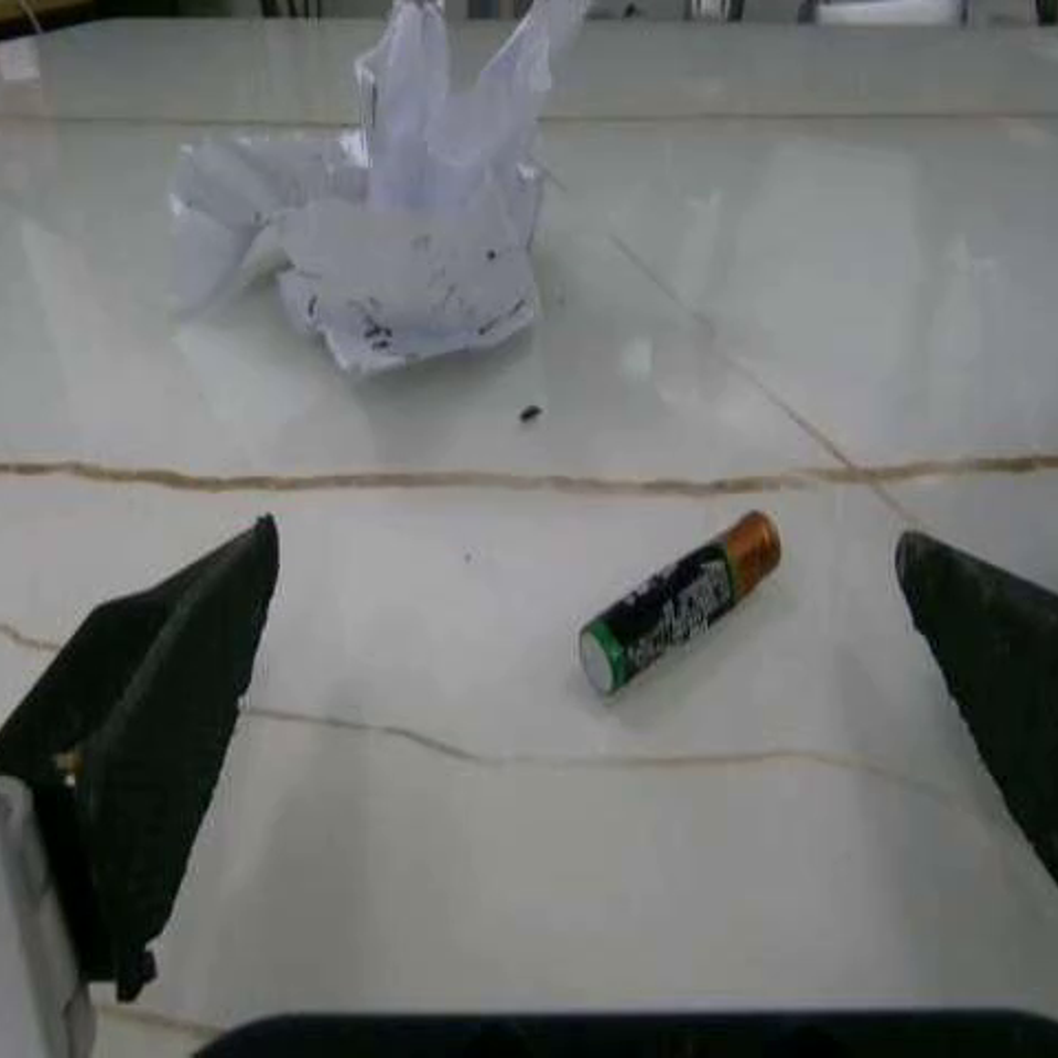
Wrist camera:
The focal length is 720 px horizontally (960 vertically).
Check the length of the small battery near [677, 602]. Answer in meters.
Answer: Roughly 0.046 m.
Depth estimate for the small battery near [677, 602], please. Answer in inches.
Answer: I'd estimate 5.2 in.
